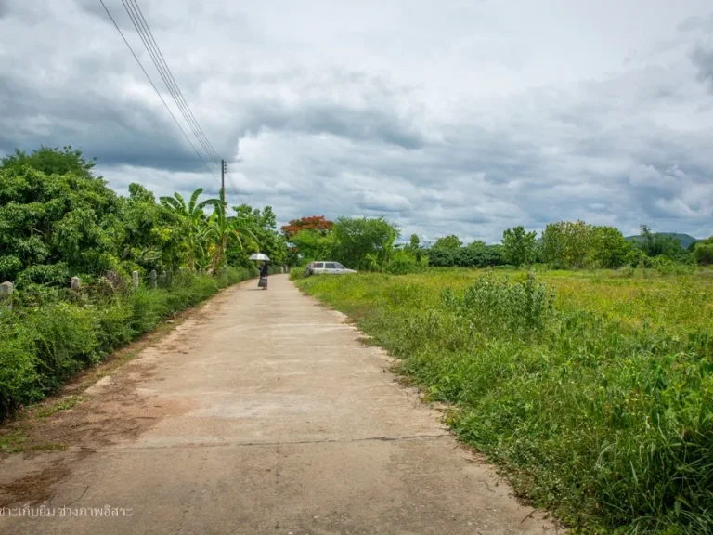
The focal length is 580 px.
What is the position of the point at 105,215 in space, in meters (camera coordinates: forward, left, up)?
(14.32, 6.23, 1.30)

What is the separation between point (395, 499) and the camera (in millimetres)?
4090

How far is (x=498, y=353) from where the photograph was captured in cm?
741

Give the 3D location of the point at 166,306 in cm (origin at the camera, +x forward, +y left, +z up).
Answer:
(1545, 508, -103)

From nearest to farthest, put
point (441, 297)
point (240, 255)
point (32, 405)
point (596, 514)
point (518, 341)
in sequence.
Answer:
1. point (596, 514)
2. point (32, 405)
3. point (518, 341)
4. point (441, 297)
5. point (240, 255)

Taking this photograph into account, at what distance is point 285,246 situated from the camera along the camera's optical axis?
3002 inches

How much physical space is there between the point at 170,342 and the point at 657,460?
386 inches

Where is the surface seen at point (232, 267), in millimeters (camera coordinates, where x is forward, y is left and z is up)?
(46219, 9928, 37)

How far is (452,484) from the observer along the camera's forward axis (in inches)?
171

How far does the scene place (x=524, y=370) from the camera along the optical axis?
6.67 m

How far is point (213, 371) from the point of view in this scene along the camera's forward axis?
847 centimetres

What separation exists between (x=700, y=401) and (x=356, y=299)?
16.3m

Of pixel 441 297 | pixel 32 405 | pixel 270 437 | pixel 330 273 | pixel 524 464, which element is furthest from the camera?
pixel 330 273

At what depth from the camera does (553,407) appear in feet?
16.9

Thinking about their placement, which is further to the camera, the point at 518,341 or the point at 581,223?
the point at 581,223

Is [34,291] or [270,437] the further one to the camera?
[34,291]

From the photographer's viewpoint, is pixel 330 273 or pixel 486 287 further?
pixel 330 273

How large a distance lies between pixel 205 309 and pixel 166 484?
1544 cm

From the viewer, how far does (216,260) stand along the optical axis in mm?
34125

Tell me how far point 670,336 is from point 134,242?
14.8 m

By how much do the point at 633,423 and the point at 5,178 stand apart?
1284 cm

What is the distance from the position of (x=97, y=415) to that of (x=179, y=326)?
8.37 m

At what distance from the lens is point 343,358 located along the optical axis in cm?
952
